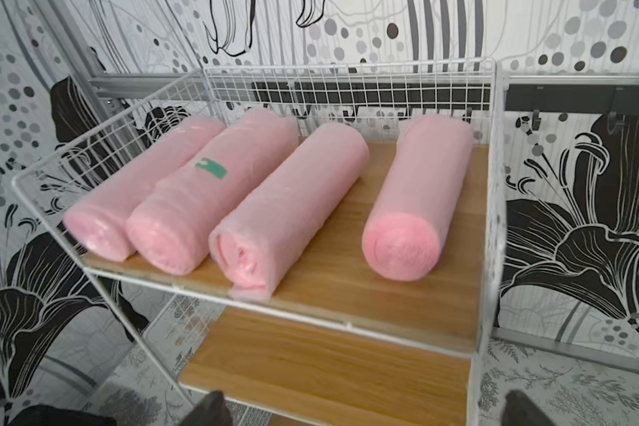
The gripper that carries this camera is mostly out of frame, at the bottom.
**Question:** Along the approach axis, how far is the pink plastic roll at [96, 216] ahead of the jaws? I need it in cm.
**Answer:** about 14.3 cm

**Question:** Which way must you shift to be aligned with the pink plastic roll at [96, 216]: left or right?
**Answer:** left

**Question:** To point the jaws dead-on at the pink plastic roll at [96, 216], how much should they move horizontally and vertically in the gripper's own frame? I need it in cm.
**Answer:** 17.9 cm to the left; 2.2 cm down

